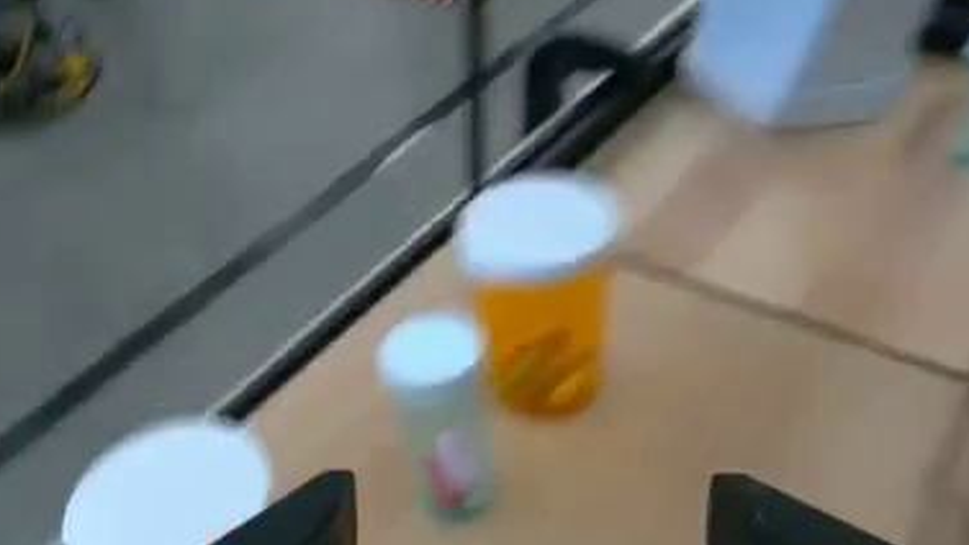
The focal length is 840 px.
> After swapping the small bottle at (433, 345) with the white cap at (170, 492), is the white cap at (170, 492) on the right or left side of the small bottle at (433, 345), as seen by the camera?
right
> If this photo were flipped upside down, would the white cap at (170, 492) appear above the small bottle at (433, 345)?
yes
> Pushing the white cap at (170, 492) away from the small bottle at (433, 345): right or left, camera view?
left
